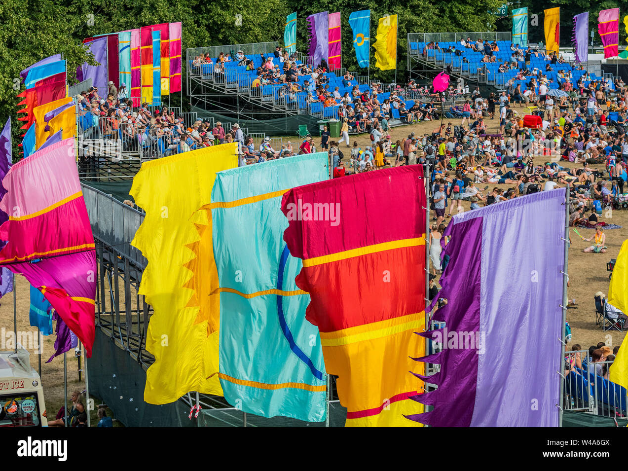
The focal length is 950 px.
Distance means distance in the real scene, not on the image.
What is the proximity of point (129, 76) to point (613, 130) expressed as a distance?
65.4 ft

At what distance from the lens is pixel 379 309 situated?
1155cm

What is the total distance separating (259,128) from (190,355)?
93.3ft

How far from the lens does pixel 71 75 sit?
34.2 meters

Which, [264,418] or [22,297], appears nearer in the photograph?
[264,418]

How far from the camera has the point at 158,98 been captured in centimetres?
3621

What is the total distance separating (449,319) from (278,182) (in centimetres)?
371

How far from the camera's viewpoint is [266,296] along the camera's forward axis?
13179 mm

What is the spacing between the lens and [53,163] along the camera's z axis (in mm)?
15614

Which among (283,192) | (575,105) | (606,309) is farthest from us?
(575,105)

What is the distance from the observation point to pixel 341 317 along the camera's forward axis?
11.4m

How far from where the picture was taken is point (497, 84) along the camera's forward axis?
47.0m

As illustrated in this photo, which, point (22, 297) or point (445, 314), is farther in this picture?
point (22, 297)

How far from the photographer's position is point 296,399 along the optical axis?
13094 mm

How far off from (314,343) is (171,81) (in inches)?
1050

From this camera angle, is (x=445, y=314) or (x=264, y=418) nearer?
(x=445, y=314)

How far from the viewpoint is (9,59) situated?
31.8m

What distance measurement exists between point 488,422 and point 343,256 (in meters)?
2.58

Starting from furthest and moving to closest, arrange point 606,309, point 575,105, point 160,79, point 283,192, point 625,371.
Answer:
point 575,105, point 160,79, point 606,309, point 283,192, point 625,371

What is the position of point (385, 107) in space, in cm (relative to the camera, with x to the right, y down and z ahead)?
(323, -584, 4310)

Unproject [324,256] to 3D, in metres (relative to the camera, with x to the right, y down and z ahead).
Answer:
(0.13, 0.26, 11.40)

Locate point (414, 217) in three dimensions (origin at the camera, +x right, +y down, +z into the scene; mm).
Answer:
(1259, -222, 11853)

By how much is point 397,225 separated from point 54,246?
6371 mm
